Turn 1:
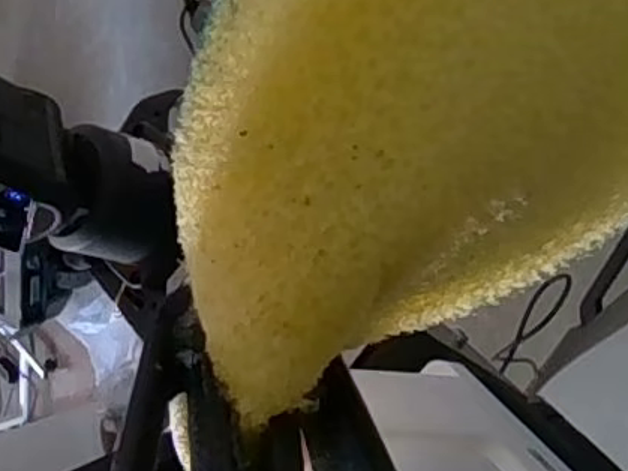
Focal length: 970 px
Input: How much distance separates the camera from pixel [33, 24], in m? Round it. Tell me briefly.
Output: About 2.6m from the camera.
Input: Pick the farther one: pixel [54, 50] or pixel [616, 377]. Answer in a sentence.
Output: That would be pixel [54, 50].
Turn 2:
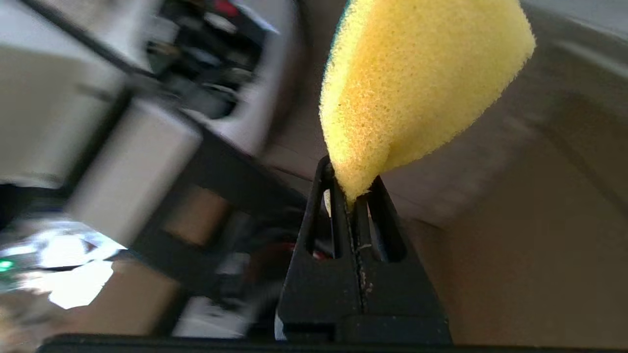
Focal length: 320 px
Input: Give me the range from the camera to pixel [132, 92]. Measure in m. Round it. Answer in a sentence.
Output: The depth is 0.3m.
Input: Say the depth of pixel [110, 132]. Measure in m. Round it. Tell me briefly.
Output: Around 0.3m.
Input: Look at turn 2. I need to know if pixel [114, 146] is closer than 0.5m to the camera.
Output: Yes
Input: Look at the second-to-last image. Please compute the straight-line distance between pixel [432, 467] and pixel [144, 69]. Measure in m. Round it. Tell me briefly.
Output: Best guess: 1.9m.
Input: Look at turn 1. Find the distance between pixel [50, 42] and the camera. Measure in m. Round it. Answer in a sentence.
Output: The camera is 2.5m from pixel [50, 42].
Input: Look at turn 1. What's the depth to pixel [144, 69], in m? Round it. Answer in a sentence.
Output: It's 2.2m away.
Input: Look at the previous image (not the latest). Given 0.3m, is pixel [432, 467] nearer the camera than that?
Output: No
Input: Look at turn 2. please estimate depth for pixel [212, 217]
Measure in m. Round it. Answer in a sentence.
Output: The depth is 0.3m.
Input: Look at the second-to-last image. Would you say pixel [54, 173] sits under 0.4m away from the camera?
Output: No
